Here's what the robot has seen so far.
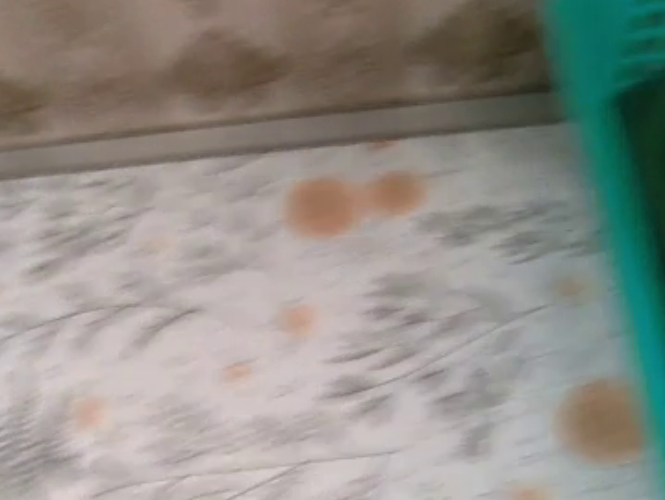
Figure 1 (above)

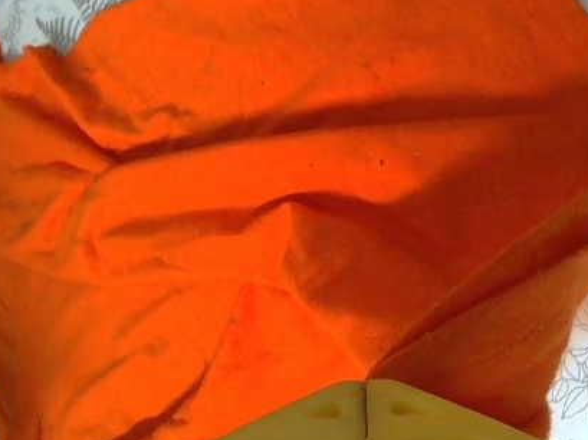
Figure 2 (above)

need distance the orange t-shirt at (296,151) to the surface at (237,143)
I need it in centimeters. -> 3.7
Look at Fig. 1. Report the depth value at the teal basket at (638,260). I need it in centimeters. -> 25.4
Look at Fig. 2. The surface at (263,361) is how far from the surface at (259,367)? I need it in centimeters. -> 0.4
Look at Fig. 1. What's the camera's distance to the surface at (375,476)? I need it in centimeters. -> 33.0
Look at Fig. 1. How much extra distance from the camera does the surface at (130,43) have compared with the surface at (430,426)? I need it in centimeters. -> 5.3
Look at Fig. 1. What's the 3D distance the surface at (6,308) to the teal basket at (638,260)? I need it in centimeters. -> 31.5
